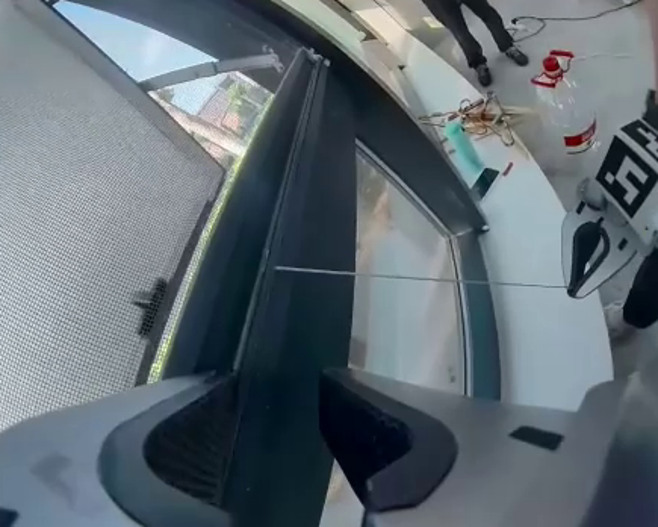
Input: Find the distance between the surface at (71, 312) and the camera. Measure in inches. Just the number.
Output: 8.6
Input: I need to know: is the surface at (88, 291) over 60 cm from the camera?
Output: nope
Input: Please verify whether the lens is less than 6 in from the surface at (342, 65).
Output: nope
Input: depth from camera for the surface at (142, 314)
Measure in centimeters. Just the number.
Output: 32.6
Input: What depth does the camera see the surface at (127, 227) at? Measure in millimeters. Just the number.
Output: 321
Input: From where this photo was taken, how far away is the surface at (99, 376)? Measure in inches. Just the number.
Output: 9.4
